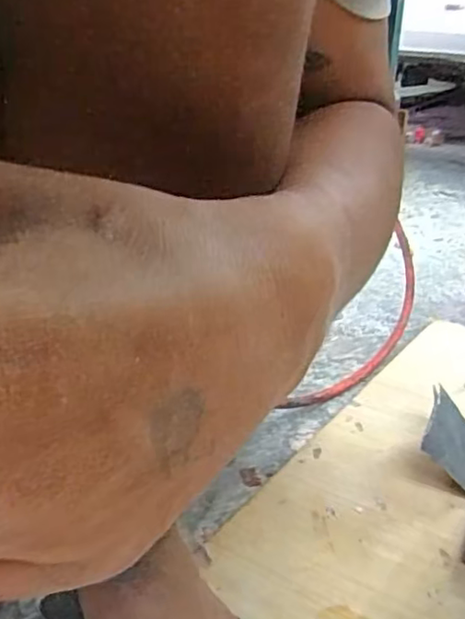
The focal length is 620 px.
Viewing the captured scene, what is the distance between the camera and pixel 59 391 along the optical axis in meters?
0.113

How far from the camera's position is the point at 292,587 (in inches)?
17.46

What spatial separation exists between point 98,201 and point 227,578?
1.256 feet

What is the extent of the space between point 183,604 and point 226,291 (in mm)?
280

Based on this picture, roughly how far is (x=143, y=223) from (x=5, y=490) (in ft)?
0.211

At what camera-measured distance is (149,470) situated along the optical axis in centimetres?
13.2

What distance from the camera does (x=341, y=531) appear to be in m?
0.491

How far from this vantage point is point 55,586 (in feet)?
0.469

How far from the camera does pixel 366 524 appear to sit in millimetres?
496

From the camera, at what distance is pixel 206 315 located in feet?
0.447

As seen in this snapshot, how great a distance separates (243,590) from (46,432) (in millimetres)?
380

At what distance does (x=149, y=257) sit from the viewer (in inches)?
5.40

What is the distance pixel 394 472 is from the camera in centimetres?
56.0

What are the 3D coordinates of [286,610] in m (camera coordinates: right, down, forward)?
(0.039, 0.218, 0.423)

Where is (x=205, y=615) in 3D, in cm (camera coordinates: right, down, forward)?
(-1.7, 18.8, 36.1)

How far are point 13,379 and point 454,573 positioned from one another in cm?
44.0

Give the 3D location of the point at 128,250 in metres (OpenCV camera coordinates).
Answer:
(-0.021, -0.012, 0.136)
